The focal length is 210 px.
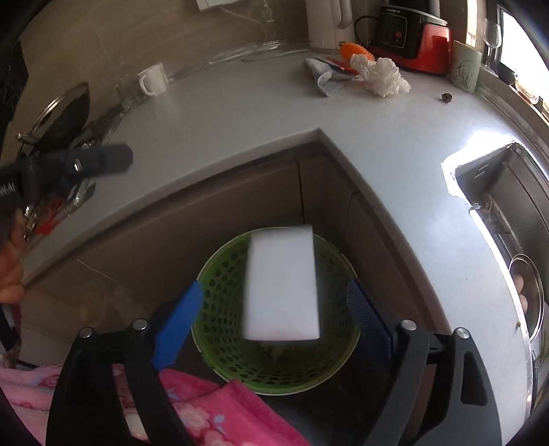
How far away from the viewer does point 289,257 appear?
199 millimetres

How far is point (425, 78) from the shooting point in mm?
323

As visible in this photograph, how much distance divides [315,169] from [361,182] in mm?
120

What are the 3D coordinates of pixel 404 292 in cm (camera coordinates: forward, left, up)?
(18.7, -14.0, -7.2)

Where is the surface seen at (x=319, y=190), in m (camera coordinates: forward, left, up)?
(0.346, -0.077, 0.059)

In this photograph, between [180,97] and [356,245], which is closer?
[356,245]

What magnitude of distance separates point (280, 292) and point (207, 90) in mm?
456

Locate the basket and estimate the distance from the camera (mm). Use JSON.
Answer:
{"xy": [220, 309], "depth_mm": 382}

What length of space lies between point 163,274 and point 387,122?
1.607ft

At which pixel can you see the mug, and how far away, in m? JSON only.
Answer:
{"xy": [154, 79], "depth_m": 0.448}

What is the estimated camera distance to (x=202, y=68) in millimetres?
538

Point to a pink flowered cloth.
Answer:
[206,412]

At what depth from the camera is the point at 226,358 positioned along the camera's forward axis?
29.4 cm

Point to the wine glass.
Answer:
(492,34)

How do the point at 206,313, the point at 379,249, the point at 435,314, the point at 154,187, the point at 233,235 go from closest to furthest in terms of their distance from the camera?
the point at 435,314
the point at 379,249
the point at 154,187
the point at 206,313
the point at 233,235

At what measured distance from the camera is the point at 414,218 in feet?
0.53

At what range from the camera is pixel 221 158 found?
0.24m

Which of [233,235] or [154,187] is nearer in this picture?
[154,187]

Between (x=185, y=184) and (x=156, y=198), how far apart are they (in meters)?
0.04

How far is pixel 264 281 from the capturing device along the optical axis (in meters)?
0.19

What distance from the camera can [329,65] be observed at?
318mm

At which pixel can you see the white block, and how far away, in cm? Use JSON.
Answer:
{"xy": [283, 285], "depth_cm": 18.8}
